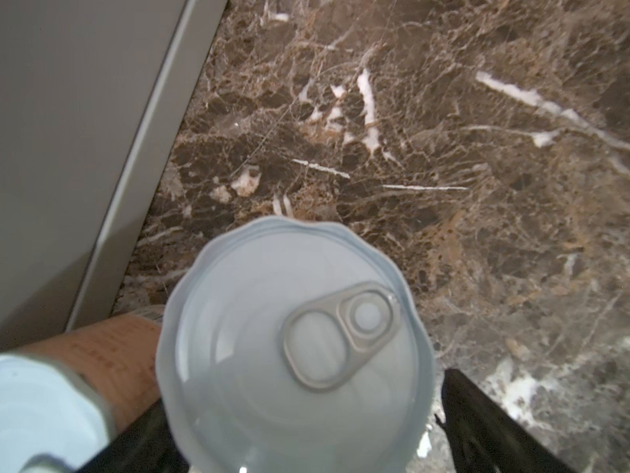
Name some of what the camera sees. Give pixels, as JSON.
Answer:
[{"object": "pale-lidded can", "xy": [293, 352]}]

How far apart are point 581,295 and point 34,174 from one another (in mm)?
222

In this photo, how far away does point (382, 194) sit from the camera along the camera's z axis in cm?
12.9

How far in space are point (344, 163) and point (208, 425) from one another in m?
0.110

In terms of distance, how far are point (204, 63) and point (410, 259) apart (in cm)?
14.4

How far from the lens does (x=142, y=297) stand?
5.62 inches

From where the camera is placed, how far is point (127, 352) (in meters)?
0.094

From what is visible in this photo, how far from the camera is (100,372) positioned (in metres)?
0.083

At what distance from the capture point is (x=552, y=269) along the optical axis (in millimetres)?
119

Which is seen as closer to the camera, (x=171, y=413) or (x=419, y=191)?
(x=171, y=413)

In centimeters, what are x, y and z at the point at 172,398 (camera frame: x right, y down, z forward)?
(-4.0, 4.2, 7.5)

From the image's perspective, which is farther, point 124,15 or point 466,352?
point 466,352

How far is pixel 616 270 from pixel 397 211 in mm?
100

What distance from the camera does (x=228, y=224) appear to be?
138 millimetres

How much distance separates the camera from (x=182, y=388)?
7.5 cm

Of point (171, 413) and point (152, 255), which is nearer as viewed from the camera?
point (171, 413)

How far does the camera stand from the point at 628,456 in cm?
11.3

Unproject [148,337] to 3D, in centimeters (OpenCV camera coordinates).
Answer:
(-6.5, 3.7, 10.6)
